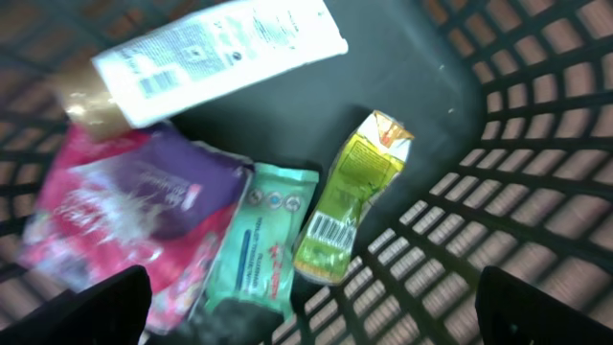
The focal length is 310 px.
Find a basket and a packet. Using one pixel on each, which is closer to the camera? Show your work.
Basket: at (486, 70), depth ≈ 26.2 cm
Packet: at (371, 158), depth ≈ 23.2 cm
Compare the depths: 23.2 < 26.2
Closer to the camera: packet
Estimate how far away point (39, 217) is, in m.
0.21
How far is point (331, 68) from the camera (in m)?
0.28
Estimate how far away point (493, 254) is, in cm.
17.1
